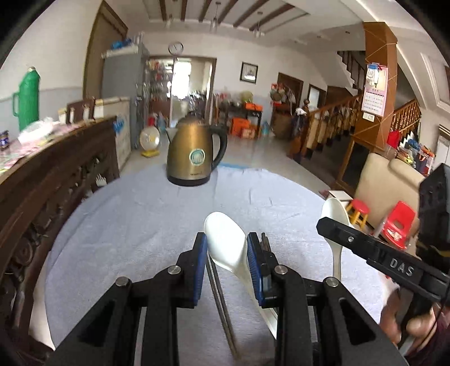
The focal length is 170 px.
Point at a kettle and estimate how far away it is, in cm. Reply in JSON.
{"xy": [191, 164], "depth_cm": 52.3}
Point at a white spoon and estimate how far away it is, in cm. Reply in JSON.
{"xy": [227, 243], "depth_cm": 11.6}
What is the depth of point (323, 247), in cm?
37.1
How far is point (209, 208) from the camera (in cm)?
46.1
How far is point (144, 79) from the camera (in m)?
2.57
